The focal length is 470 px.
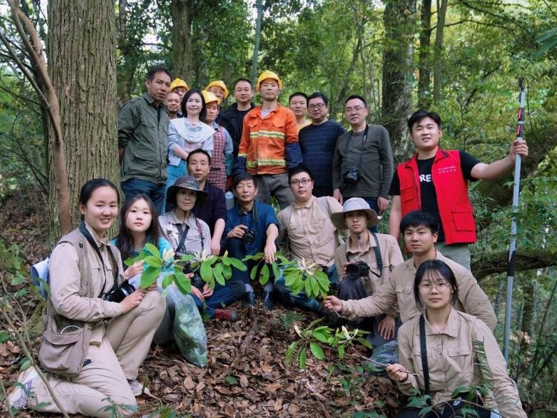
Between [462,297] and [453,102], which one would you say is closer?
[462,297]

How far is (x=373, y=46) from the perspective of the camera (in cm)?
875

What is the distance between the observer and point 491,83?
7.88m

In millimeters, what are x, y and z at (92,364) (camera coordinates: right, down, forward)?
(-1212, 1009, 3081)

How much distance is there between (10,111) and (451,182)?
6637 mm

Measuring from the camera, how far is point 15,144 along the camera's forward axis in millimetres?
7304

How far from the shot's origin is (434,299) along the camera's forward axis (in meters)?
3.54

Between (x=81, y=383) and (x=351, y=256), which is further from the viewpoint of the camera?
(x=351, y=256)

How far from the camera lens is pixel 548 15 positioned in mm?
9066

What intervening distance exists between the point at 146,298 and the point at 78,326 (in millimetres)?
518

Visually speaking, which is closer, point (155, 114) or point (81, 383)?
point (81, 383)

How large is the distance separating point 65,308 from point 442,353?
8.74ft

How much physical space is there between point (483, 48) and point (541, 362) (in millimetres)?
7197

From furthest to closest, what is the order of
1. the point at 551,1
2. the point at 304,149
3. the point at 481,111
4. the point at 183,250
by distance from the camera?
1. the point at 551,1
2. the point at 481,111
3. the point at 304,149
4. the point at 183,250

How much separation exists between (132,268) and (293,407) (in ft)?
5.48

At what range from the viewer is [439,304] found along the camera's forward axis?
3.54m

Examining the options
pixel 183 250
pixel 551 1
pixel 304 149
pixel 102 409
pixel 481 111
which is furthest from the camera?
pixel 551 1

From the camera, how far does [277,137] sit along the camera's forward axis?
5.76 metres

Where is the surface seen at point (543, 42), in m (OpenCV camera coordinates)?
(1.37, -0.86, 2.44)

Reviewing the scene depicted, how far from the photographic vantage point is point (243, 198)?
5285 mm

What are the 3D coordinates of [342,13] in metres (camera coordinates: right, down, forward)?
(1.33, -4.08, 9.91)

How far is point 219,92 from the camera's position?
22.1 ft

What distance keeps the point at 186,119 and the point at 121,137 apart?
95 centimetres
